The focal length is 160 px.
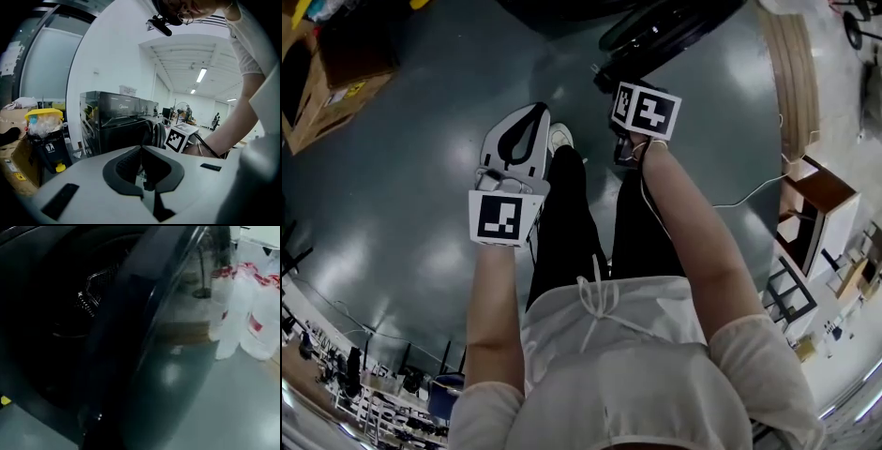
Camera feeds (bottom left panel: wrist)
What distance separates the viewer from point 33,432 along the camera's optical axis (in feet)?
1.99

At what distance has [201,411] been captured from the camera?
2.221 feet

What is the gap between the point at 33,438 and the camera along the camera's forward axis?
580 millimetres

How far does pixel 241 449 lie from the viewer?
1.789 ft

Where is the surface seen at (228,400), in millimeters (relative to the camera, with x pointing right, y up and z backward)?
(461, -287, -730)

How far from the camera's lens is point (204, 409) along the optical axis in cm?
68.5

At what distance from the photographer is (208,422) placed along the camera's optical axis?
63.9 cm

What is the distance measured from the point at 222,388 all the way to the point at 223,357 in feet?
0.69

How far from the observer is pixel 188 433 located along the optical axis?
23.46 inches

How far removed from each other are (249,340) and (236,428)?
0.61 metres

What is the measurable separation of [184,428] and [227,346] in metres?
0.51

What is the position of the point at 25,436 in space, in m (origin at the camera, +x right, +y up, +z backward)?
(-0.615, -0.504, -0.586)

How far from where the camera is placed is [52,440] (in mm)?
590

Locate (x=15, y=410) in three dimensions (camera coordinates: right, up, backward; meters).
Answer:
(-0.766, -0.412, -0.697)

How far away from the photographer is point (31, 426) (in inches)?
24.94
